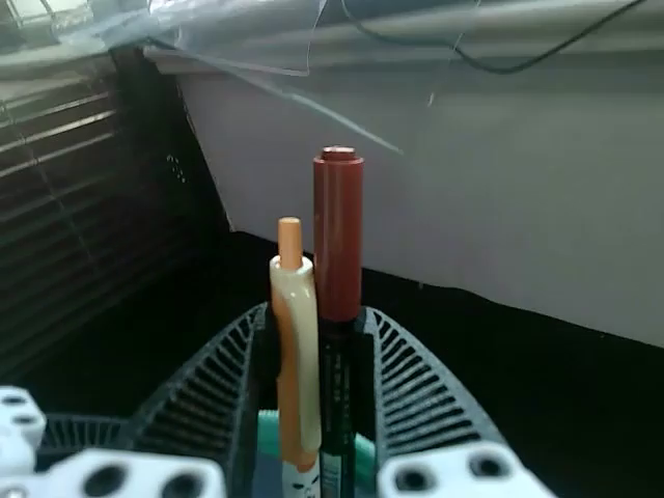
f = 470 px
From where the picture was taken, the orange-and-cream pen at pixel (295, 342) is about 122 millimetres away.
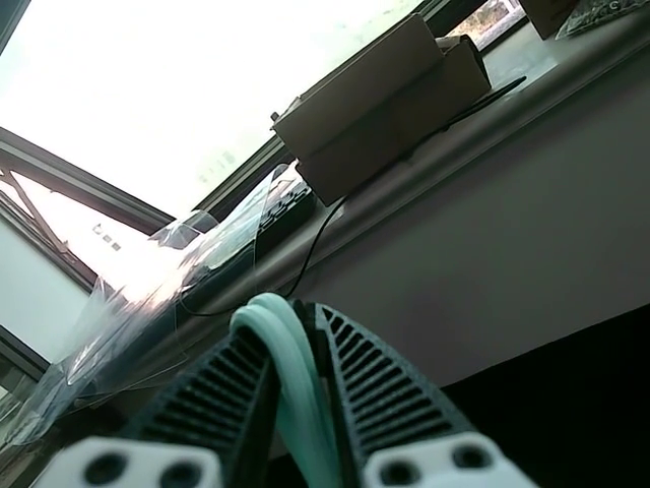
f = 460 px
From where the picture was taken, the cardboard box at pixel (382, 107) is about 384 millimetres away.
